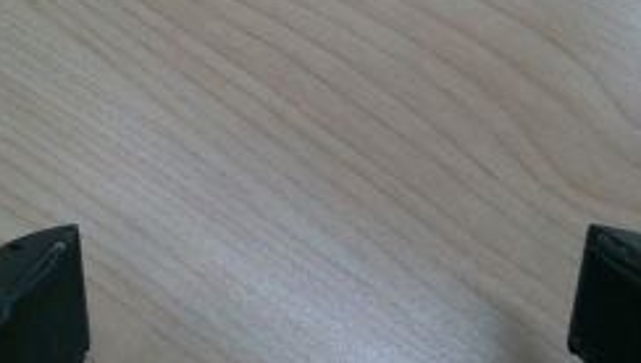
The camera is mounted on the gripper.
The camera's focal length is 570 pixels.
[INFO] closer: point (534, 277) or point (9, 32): point (534, 277)
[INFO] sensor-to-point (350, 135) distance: 135 mm
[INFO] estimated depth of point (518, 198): 129 mm
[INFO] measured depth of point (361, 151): 133 mm
